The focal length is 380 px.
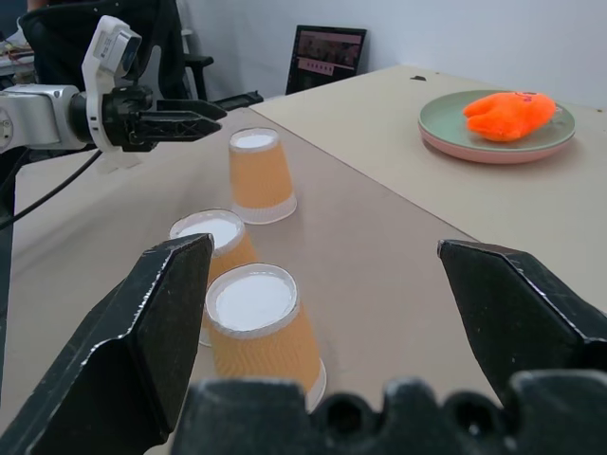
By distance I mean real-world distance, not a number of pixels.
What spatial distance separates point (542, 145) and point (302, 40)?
3.100 feet

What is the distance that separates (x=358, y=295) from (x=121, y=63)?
11.93 inches

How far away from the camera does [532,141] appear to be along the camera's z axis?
1.544ft

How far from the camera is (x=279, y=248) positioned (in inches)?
14.89

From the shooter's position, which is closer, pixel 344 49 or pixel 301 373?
pixel 301 373

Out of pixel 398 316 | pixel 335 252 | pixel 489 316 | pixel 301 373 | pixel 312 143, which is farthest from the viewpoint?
pixel 312 143

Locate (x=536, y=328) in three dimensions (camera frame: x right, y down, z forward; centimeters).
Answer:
(4.2, 1.8, 6.6)

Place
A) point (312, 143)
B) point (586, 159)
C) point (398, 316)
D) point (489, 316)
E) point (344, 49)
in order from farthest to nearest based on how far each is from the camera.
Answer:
point (344, 49)
point (312, 143)
point (586, 159)
point (398, 316)
point (489, 316)

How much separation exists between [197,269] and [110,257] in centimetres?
34.2

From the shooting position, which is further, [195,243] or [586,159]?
[586,159]

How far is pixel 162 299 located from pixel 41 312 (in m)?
0.34

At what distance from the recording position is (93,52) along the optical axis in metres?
0.33

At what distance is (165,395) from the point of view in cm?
6.6

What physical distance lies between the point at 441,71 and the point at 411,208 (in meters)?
0.52

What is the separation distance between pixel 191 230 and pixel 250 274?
0.07 metres

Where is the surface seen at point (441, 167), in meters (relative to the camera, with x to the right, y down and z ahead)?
(0.185, -0.074, 0.481)

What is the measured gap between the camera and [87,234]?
422 millimetres

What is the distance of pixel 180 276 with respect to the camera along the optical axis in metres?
0.08

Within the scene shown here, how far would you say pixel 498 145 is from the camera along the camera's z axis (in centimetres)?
47.7

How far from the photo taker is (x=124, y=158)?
400 mm

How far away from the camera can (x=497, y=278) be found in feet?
0.25

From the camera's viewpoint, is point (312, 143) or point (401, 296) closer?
point (401, 296)

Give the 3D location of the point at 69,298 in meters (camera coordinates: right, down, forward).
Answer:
(-0.210, 0.068, 0.341)
